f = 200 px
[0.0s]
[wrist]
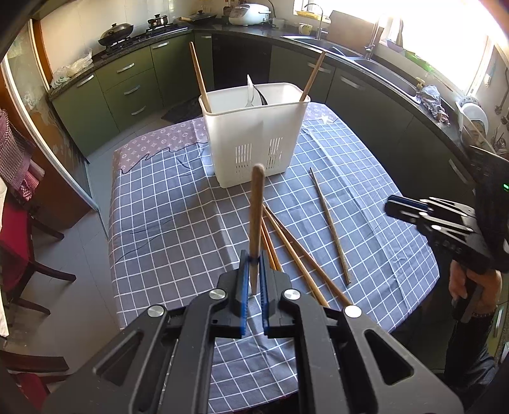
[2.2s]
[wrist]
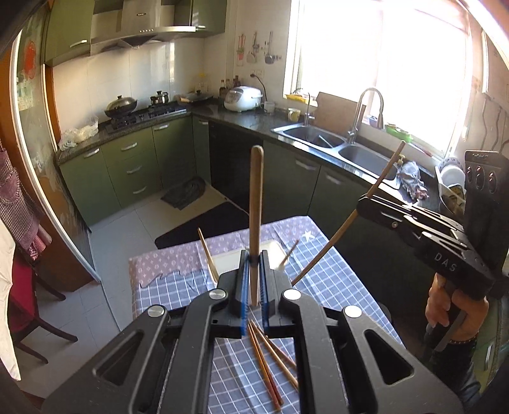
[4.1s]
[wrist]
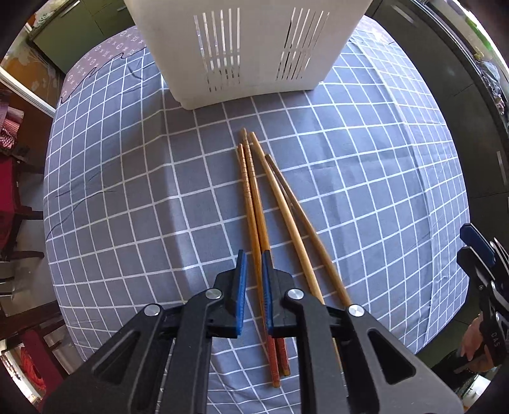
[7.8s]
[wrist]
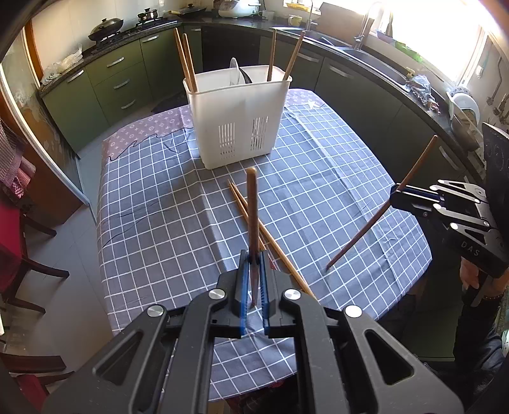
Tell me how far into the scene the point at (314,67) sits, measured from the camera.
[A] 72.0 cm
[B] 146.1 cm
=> A
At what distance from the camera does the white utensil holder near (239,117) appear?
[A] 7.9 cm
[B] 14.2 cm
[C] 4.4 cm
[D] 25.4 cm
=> D
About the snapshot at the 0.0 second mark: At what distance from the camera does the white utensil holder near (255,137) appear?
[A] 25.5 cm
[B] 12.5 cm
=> A
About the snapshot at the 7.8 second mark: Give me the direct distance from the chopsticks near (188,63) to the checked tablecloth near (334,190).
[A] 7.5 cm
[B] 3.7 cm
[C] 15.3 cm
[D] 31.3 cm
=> D
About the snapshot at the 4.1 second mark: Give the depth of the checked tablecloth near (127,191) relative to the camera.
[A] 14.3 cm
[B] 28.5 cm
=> A
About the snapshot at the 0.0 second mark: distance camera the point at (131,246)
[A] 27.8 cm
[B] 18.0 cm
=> A
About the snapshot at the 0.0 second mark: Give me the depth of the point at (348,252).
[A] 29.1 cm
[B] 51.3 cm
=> A
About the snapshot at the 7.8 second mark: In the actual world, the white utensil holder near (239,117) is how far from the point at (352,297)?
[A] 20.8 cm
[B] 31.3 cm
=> B
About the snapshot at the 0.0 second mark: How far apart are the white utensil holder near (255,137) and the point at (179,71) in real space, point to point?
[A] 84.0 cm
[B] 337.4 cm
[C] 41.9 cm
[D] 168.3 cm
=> D
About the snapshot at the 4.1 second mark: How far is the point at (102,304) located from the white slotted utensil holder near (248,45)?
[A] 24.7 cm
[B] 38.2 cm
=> A
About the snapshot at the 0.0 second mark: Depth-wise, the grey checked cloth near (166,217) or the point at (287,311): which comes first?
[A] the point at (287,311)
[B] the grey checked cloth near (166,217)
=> A
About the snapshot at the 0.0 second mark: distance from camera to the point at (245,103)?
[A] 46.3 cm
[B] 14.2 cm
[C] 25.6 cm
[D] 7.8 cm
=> C
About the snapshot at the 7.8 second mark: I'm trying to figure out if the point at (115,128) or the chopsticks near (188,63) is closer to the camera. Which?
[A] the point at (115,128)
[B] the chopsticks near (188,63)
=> B
